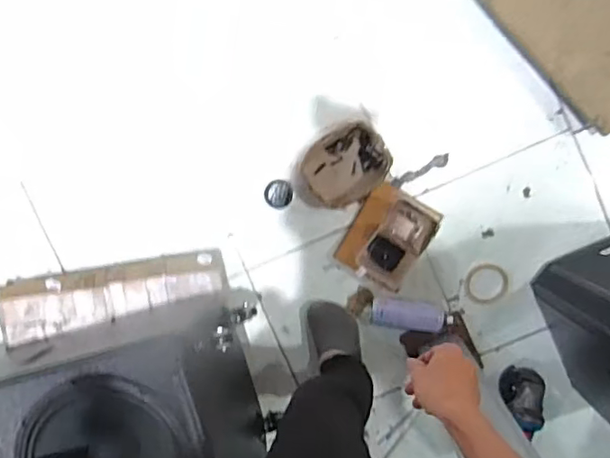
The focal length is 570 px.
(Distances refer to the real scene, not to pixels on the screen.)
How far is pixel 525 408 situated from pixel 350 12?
0.943m

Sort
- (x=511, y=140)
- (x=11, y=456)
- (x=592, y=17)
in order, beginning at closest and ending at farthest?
(x=11, y=456) → (x=592, y=17) → (x=511, y=140)

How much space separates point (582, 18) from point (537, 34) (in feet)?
0.280

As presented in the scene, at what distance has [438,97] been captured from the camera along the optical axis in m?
1.222

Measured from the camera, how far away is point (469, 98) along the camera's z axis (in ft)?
3.999

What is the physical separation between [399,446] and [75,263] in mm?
870

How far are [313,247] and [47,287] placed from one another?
1.931 feet

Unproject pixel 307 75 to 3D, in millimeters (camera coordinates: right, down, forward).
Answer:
(6, -342, 1269)

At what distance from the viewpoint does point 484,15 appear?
1.160 metres

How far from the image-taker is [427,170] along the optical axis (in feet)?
4.141

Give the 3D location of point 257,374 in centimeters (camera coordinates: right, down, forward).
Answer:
(-11.1, 34.0, 133.4)

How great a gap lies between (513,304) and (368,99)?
0.564m

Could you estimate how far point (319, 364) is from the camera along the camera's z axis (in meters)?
1.272

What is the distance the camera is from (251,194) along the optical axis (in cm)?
129.7

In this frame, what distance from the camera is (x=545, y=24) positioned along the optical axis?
1.139 metres

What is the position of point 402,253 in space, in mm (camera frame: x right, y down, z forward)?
(216, 55, 1263)

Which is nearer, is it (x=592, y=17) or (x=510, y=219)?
(x=592, y=17)

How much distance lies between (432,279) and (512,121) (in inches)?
15.23

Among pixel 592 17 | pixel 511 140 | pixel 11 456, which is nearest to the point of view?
pixel 11 456

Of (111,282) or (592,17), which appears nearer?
(592,17)

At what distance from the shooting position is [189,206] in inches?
52.86

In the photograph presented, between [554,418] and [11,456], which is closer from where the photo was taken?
[11,456]

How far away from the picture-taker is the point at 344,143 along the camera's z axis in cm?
126.5
